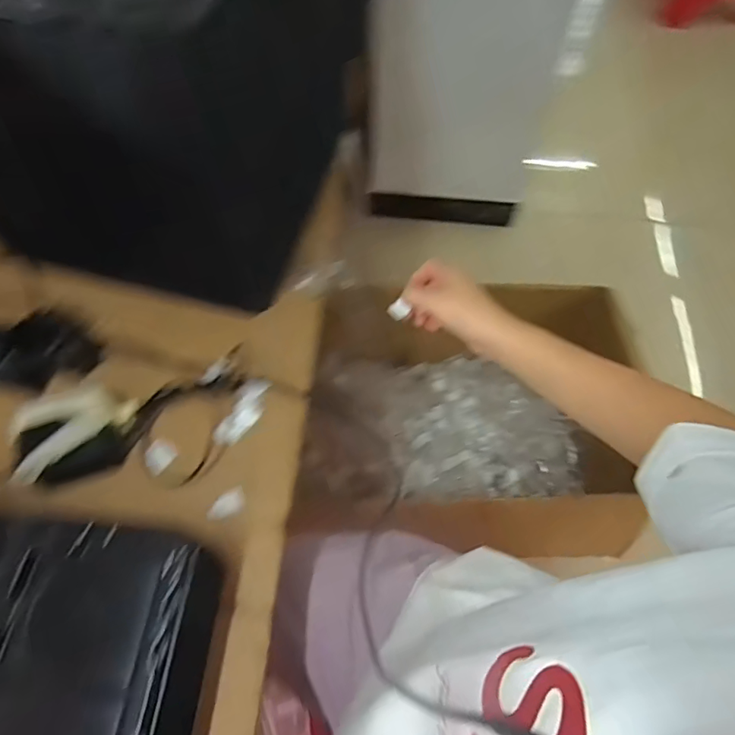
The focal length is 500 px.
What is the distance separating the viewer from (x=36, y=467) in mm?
439

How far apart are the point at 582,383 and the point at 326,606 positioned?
0.341 meters

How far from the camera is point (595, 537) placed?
0.707 m

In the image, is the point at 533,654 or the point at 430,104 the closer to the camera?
the point at 533,654

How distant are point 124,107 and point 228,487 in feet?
1.491

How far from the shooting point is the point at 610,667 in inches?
8.85

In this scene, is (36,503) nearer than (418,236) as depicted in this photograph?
Yes

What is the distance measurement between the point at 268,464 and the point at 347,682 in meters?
0.232

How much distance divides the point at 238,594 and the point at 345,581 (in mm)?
137

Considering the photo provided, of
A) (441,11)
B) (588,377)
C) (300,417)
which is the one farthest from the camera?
(441,11)

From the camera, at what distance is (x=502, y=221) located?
5.184ft

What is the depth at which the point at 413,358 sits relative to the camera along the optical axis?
4.096ft

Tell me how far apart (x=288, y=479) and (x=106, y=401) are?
189 mm

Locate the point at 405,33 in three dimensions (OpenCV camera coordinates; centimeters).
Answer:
(9.7, -84.2, 125.2)

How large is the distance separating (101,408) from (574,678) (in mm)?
434

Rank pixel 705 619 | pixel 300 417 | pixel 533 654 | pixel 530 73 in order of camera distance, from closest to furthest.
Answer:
pixel 705 619 < pixel 533 654 < pixel 300 417 < pixel 530 73

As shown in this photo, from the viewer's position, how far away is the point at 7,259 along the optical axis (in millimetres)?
578

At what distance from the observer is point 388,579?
1.727 feet

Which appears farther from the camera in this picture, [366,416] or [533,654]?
[366,416]

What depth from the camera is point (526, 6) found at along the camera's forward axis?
1281 mm

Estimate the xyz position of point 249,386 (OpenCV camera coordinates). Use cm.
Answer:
(-12.3, 1.9, 51.5)

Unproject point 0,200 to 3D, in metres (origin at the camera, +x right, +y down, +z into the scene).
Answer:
(-0.479, -0.219, 0.648)

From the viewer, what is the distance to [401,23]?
4.033ft
